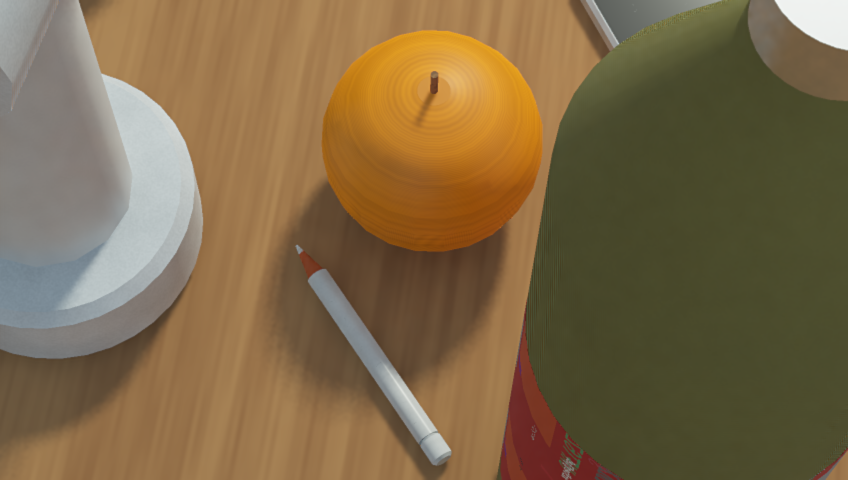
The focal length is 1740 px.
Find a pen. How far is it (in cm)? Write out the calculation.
Location: (376, 361)
Endpoints: (296, 245), (444, 461)
Span in pixels = √((444 − 296)² + (461 − 245)²) = 262 px
Physical span ≈ 9.2 cm
Distance from the camera = focal length × physical span / span in pixels = 1740 × 9.2 / 262 = 61.1 cm
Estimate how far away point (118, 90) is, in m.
0.587
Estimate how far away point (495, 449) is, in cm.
57.2
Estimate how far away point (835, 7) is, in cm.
27.9
